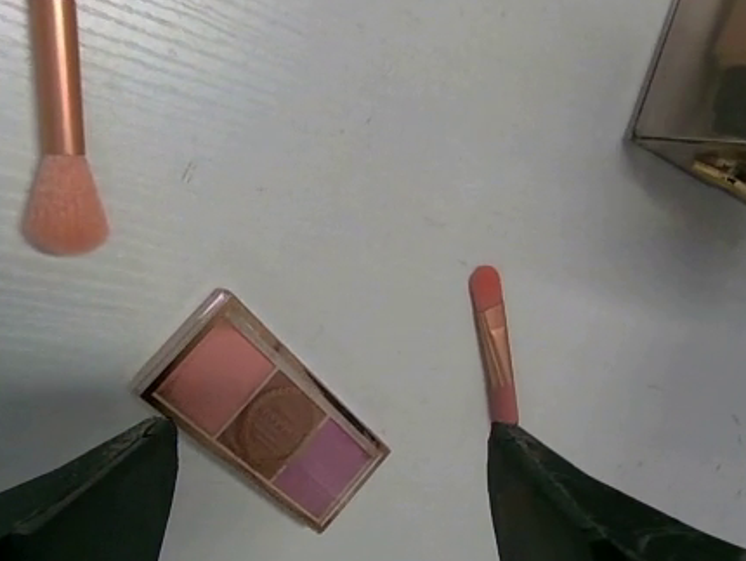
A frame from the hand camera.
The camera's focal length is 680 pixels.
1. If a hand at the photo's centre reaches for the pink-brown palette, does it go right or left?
left
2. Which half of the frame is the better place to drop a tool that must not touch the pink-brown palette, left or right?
right
